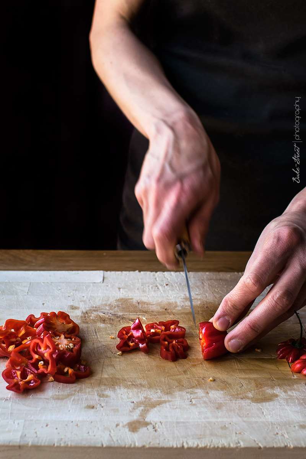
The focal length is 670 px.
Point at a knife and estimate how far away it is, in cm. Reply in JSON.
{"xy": [182, 255], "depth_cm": 67.7}
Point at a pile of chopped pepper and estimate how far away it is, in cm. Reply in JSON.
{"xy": [154, 335], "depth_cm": 72.3}
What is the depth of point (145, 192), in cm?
65.4
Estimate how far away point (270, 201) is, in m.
0.953
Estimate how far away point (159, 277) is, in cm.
84.4
